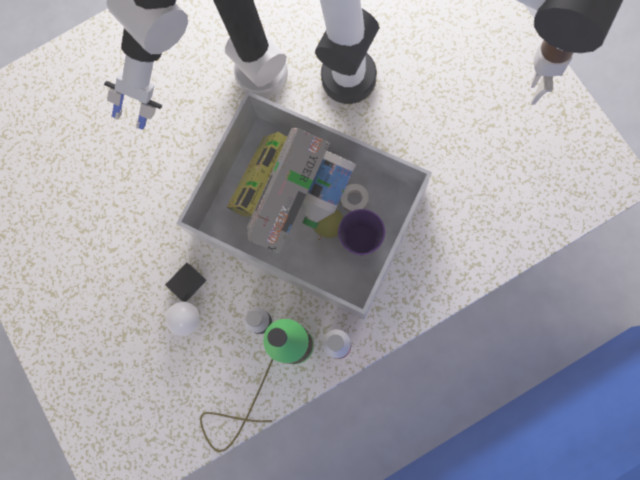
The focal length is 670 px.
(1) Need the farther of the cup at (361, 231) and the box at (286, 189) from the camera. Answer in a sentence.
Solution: Of the cup at (361, 231) and the box at (286, 189), the one with the larger depth is the cup.
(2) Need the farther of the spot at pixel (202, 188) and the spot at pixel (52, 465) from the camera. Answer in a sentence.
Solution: Of the spot at pixel (202, 188) and the spot at pixel (52, 465), the one with the larger depth is the spot at pixel (52, 465).
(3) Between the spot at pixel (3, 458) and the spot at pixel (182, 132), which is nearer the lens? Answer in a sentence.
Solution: Between the spot at pixel (182, 132) and the spot at pixel (3, 458), the one that comes first in depth is the spot at pixel (182, 132).
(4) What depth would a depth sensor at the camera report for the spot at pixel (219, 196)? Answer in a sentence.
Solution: Seen from the camera, the spot at pixel (219, 196) lies at a depth of 4.6 feet.
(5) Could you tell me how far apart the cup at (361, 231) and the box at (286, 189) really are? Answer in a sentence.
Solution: From the cup at (361, 231) to the box at (286, 189) it is 0.9 feet.
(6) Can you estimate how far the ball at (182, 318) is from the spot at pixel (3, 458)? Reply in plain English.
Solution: Straight-line distance, the spot at pixel (3, 458) to the ball at (182, 318): 3.4 feet.
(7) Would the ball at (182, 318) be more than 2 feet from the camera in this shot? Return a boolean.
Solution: True
